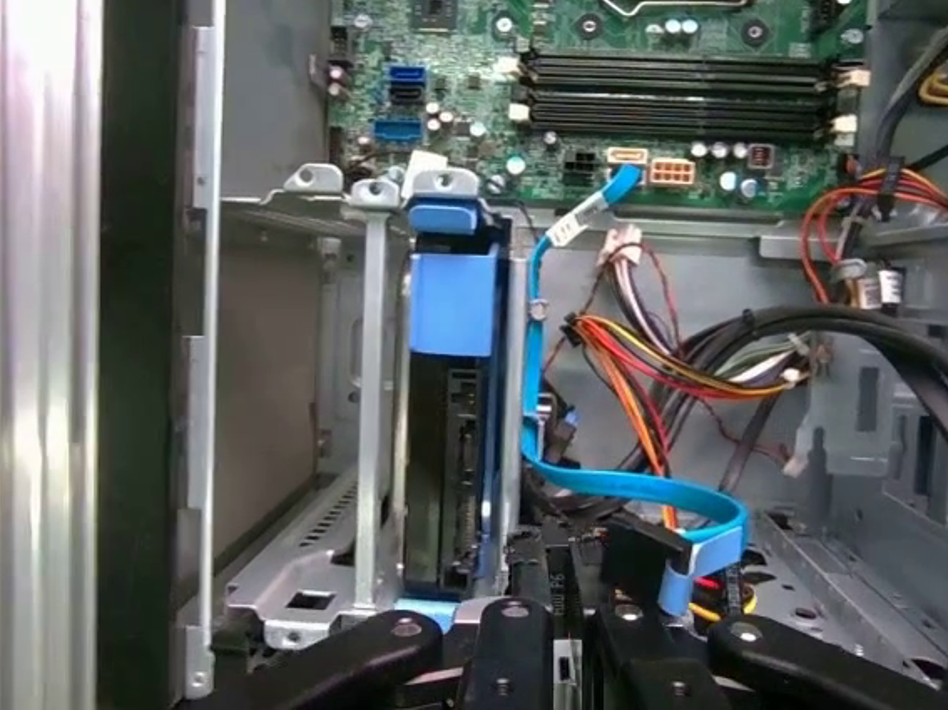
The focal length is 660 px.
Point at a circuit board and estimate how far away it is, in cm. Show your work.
Location: (465, 7)
Edges: (333, 42), (859, 62)
Apparent span = sqrt((859 - 333)^2 + (62 - 42)^2) = 526 px
Physical span: about 23.7 cm
Depth = focal length * physical span / apparent span = 660 * 23.7 / 526 = 29.7 cm
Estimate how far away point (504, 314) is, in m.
0.18
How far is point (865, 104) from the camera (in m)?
0.31
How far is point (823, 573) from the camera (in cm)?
24.7
